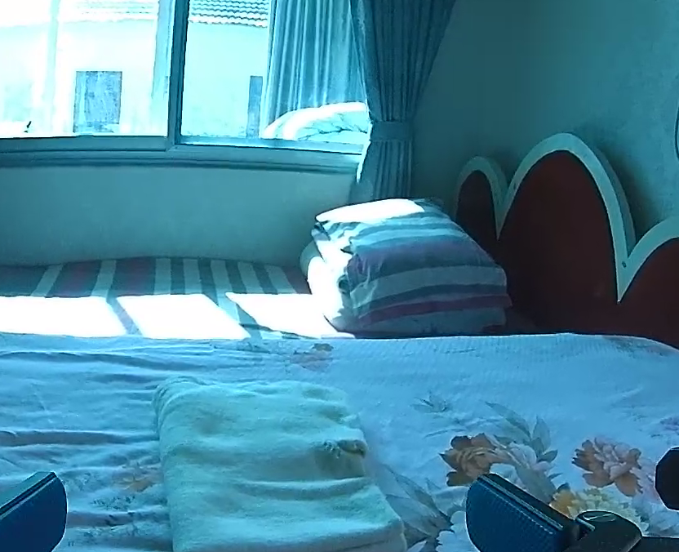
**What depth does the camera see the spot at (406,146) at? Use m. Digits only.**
2.34

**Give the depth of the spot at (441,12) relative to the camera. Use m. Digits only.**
2.24

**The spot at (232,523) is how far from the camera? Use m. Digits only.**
0.45

